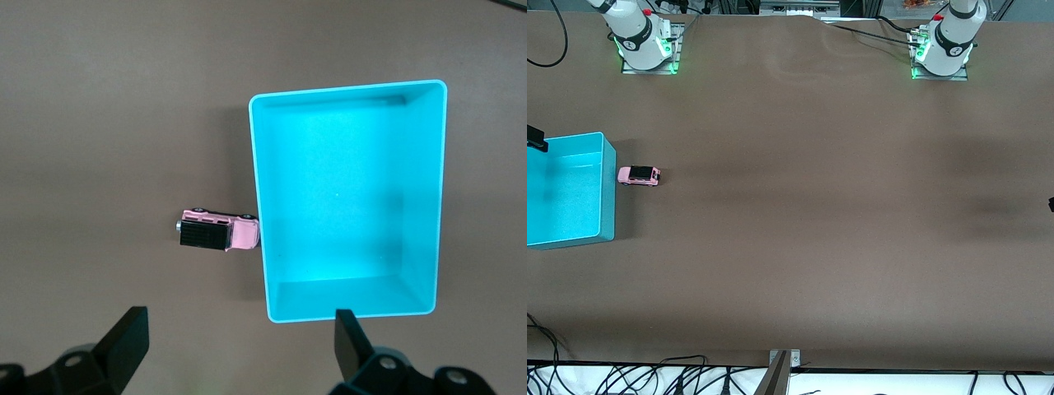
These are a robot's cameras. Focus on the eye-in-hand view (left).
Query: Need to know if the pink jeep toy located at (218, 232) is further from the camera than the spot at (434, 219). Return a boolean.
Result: True
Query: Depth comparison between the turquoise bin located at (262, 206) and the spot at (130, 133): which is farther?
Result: The spot at (130, 133)
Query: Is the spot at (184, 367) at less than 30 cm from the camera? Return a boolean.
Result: False
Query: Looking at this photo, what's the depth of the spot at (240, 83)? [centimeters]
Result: 48.6 cm
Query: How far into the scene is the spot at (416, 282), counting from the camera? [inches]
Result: 19.1 in
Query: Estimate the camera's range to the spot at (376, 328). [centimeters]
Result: 57.7 cm
